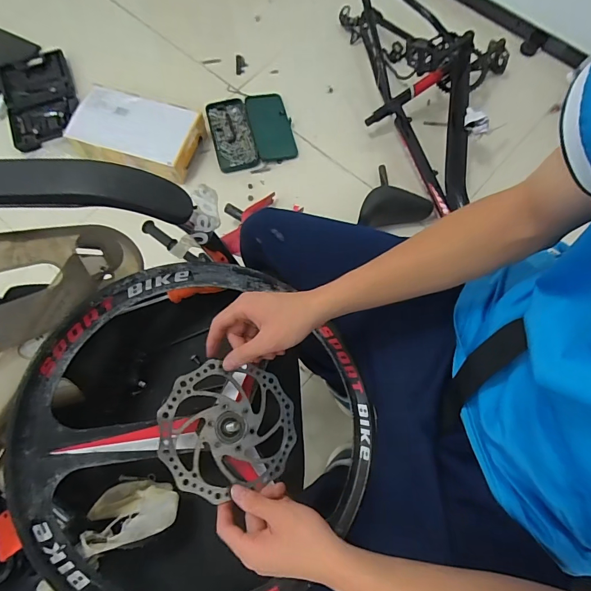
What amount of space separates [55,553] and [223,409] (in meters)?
0.202

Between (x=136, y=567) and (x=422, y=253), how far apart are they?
0.466 meters

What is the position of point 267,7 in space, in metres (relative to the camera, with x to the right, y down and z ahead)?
(-0.091, -0.968, 1.440)

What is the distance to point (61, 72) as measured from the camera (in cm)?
128.3

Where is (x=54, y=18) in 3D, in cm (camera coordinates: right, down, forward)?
(-78.4, -88.8, 138.9)

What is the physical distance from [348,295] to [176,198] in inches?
8.35

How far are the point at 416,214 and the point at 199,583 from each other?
1.003m

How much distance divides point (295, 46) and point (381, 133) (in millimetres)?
463

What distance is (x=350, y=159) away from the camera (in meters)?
1.290

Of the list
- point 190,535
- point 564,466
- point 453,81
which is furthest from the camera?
point 453,81

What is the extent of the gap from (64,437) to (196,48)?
52.12 inches

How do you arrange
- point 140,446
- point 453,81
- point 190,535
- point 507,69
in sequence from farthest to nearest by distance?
point 507,69
point 453,81
point 190,535
point 140,446

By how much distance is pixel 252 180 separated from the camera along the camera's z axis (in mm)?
1195

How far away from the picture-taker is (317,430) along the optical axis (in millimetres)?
882

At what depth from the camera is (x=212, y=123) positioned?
4.130 ft

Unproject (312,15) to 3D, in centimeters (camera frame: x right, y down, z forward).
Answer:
(6.4, -96.4, 146.5)

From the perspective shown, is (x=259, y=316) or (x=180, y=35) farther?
(x=180, y=35)

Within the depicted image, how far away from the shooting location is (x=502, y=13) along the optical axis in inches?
55.34

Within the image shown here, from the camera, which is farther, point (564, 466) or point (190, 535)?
point (190, 535)

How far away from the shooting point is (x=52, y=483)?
0.360m

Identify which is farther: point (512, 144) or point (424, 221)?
point (512, 144)

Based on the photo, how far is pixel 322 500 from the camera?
0.626 metres

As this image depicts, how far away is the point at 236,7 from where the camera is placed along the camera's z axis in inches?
55.48
